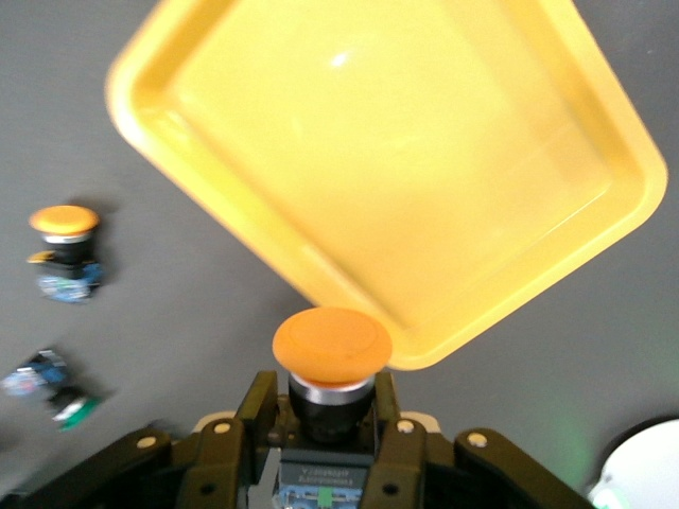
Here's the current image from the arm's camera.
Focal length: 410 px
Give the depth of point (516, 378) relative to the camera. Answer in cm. 41.5 cm
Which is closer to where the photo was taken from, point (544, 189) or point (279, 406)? Point (279, 406)
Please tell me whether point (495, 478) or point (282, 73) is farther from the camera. Point (282, 73)
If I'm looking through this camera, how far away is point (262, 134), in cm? 30.5 cm
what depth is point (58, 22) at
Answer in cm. 27.6 cm
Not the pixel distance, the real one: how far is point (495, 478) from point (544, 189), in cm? 28.2 cm
